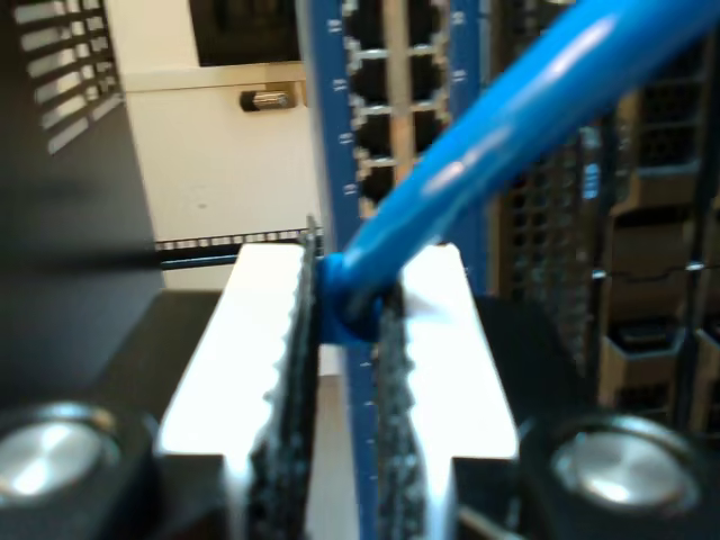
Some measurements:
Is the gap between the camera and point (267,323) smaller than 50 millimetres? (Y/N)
N
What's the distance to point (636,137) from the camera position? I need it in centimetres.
Depth: 17.9 centimetres.
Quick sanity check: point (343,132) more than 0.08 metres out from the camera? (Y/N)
Y
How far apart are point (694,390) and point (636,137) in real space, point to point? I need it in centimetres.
That's roughly 8.4 centimetres.
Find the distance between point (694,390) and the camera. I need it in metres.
0.211 metres from the camera.
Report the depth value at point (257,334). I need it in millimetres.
Looks like 84 millimetres.
